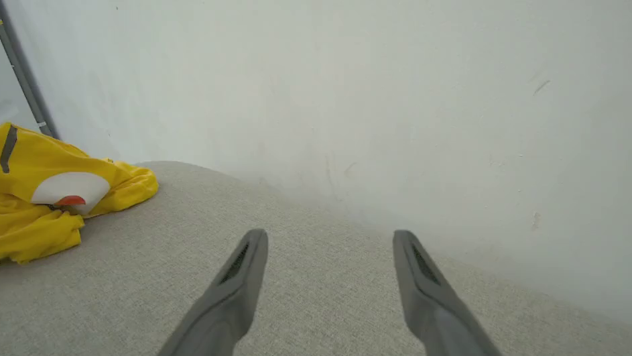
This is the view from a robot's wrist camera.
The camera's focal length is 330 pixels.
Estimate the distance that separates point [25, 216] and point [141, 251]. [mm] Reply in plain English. The distance of point [25, 216] from point [141, 251] is about 94 millimetres.
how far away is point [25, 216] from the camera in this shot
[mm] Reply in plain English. The range from the camera to point [25, 216] is 266 millimetres.
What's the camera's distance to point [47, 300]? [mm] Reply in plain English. From the viewpoint of this photo, point [47, 300] is 225 millimetres away.
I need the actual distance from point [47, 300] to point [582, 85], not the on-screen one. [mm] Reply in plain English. A straight line from point [47, 300] to point [582, 85] would be 421 millimetres long.
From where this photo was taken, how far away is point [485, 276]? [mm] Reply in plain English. Measured from the camera, point [485, 276] is 245 millimetres away.
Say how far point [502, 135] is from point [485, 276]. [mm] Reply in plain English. A straight line from point [502, 135] to point [485, 276] would be 135 millimetres long.
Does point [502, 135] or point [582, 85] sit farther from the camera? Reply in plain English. Between point [582, 85] and point [502, 135], the one that lies farther from the camera is point [502, 135].
